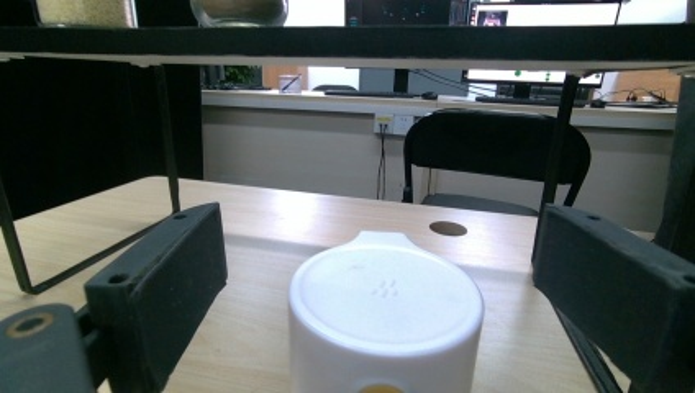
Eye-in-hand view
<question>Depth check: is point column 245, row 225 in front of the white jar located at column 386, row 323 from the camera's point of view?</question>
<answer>no</answer>
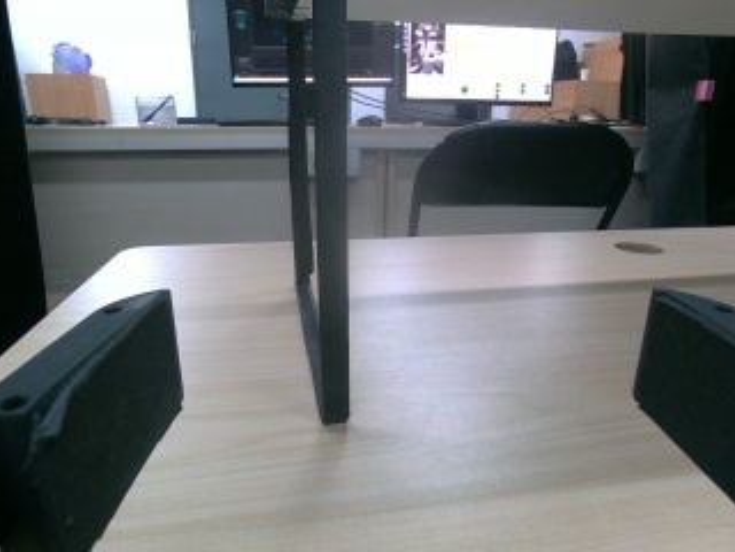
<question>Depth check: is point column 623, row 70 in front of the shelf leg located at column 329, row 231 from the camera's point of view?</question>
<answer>no</answer>
